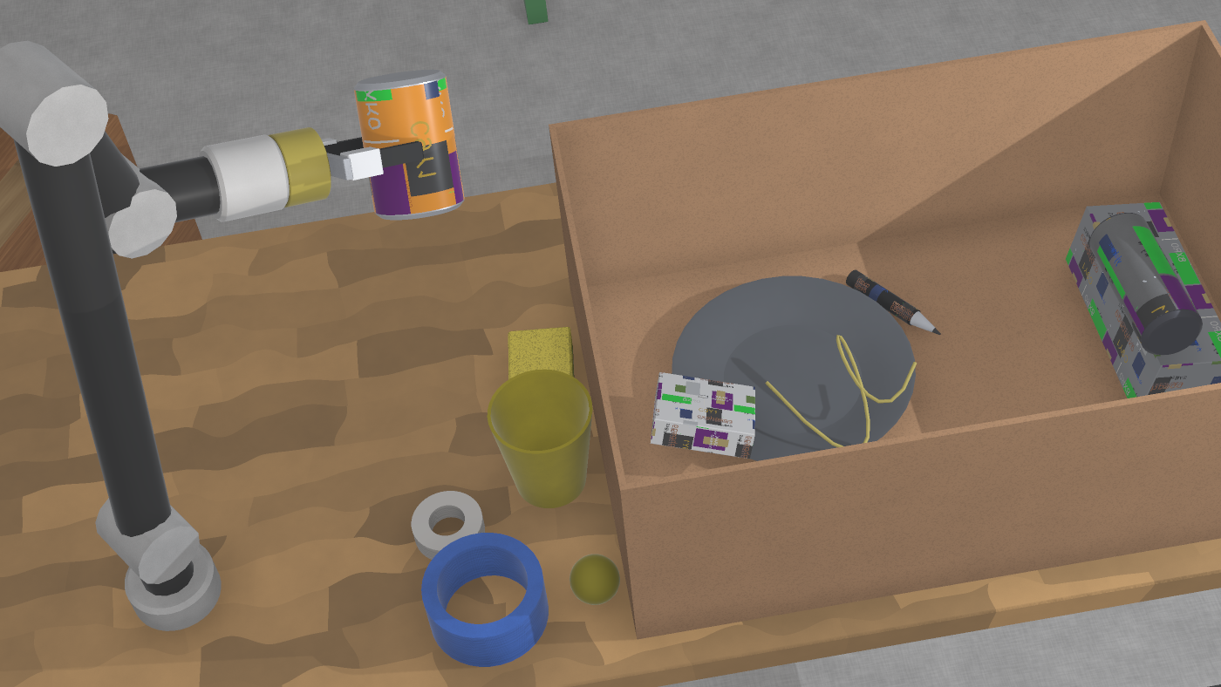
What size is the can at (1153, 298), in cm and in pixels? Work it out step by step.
Physical size ≈ 13.7 cm
Edge pixels: (1110, 217), (1181, 349)
Size in the image = sqrt((1181 - 1110)^2 + (349 - 217)^2) = 150 px
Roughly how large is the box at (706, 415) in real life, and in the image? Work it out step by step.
Physical size ≈ 8.9 cm
Edge pixels: (654, 407), (755, 423)
Size in the image = sqrt((755 - 654)^2 + (423 - 407)^2) = 102 px
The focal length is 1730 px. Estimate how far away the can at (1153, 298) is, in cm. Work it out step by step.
Depth = focal length * physical size / size in the image = 1730 * 13.7 / 150 = 158.0 cm
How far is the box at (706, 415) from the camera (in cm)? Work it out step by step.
Depth = focal length * physical size / size in the image = 1730 * 8.9 / 102 = 151.0 cm
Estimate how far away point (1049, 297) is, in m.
1.650
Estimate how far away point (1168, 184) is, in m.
1.698
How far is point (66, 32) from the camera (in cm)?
328.6
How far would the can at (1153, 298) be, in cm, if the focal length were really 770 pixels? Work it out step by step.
Depth = focal length * physical size / size in the image = 770 * 13.7 / 150 = 70.3 cm
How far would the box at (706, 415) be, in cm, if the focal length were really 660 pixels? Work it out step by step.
Depth = focal length * physical size / size in the image = 660 * 8.9 / 102 = 57.6 cm
